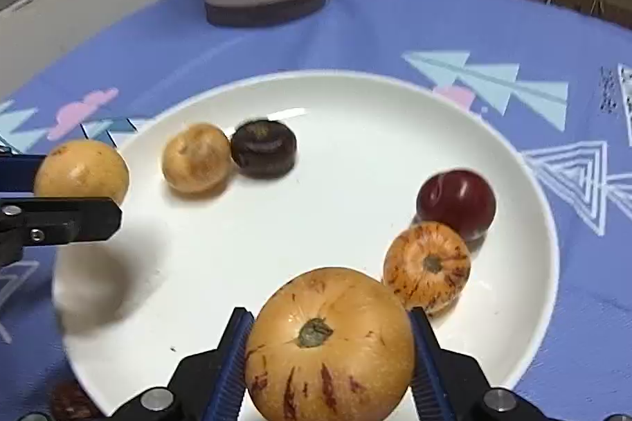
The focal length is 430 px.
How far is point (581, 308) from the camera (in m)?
0.193
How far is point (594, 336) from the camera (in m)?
0.181
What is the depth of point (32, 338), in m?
0.194
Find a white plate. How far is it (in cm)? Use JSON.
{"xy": [150, 297], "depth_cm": 20.5}
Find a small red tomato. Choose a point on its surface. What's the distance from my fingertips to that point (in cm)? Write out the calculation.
Where the fingertips would meet: pixel (330, 331), depth ~ 12.9 cm
Small red tomato: pixel (457, 200), depth ~ 19.3 cm
Forward = object depth - fingertip depth = 19.3 - 12.9 = 6.4 cm
Right of the fingertips ~ 6.0 cm
Down from the fingertips ~ -4.3 cm
Total distance = sqrt(forward**2 + right**2 + down**2) = sqrt(6.4**2 + 6.0**2 + (-4.3)**2) = 9.8 cm
